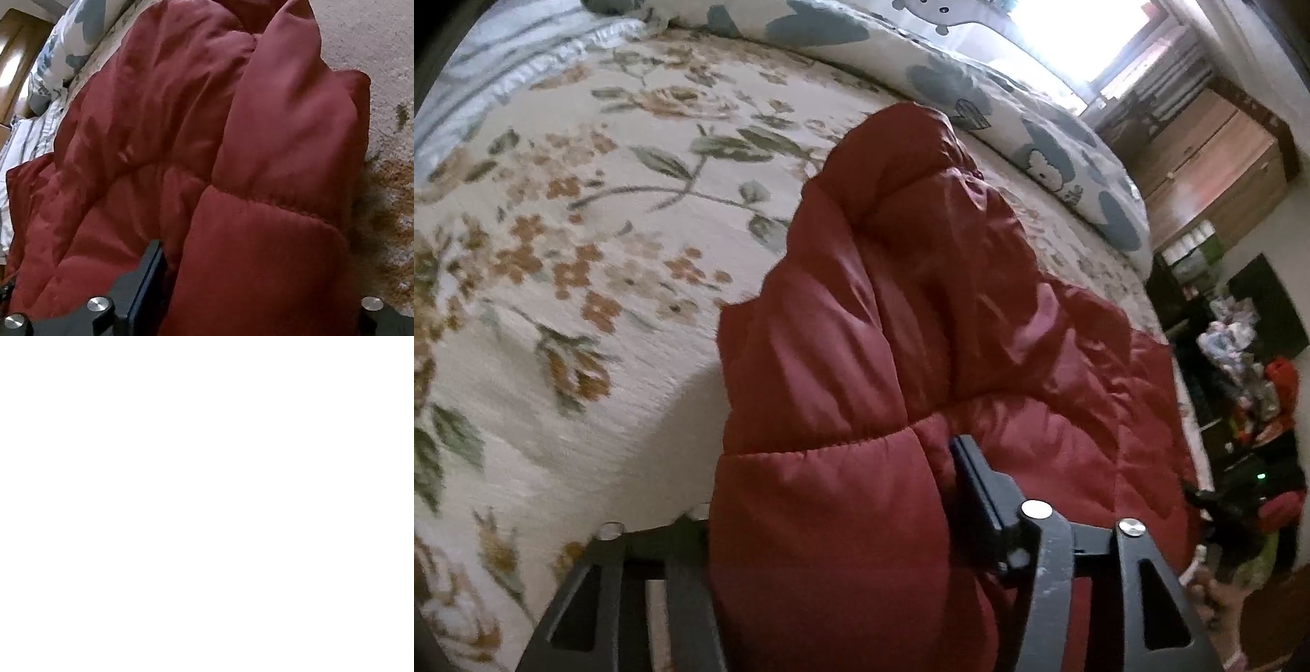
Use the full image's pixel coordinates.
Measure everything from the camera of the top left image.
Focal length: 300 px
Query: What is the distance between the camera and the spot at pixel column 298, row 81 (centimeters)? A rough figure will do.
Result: It's roughly 10cm from the lens.
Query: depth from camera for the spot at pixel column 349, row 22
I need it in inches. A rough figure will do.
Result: That's 7in.
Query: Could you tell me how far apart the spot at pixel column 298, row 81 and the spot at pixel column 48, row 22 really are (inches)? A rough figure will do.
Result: Around 80in, point to point.
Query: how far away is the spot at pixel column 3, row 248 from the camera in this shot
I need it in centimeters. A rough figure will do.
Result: Around 93cm.
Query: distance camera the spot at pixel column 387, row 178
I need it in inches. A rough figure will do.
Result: Looks like 5in.
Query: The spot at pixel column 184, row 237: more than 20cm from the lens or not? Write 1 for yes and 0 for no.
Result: 0
